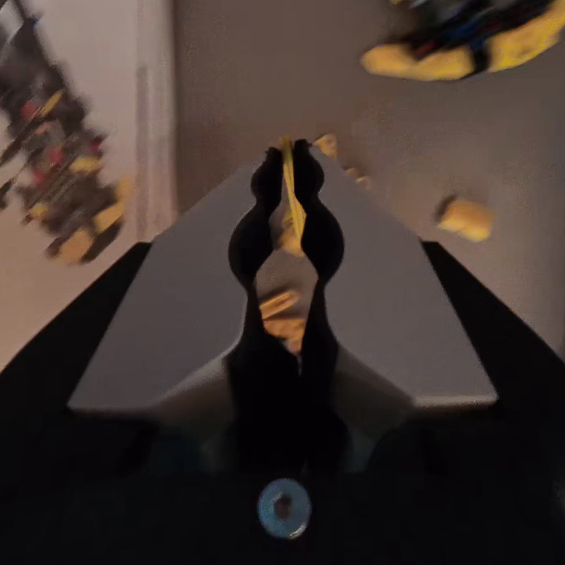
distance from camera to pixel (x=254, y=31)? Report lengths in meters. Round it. 0.21
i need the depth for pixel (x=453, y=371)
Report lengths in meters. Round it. 0.07
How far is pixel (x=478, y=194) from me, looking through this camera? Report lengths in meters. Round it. 0.23
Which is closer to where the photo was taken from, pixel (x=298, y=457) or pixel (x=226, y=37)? pixel (x=226, y=37)
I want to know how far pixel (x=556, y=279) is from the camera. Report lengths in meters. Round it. 0.24
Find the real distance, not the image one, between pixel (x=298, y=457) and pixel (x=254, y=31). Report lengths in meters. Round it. 0.24
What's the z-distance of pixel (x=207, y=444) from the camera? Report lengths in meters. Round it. 0.08
